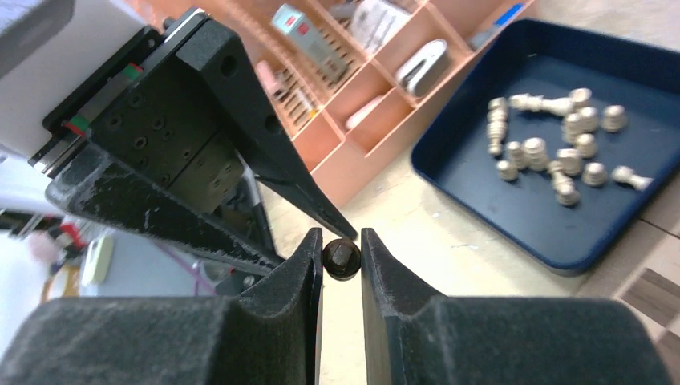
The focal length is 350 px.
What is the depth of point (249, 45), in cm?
55.9
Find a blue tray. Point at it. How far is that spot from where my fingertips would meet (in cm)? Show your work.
Where the fingertips would meet: at (342, 233), depth ≈ 15.0 cm
Blue tray: at (546, 59), depth ≈ 36.5 cm
Ahead = object depth - fingertip depth = 36.5 - 15.0 = 21.5 cm
Right of the fingertips ≈ 21.3 cm
Down from the fingertips ≈ -16.2 cm
Straight-line distance = √(ahead² + right² + down²) = √(21.5² + 21.3² + (-16.2)²) = 34.3 cm
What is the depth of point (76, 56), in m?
0.11
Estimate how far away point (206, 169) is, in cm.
17.1
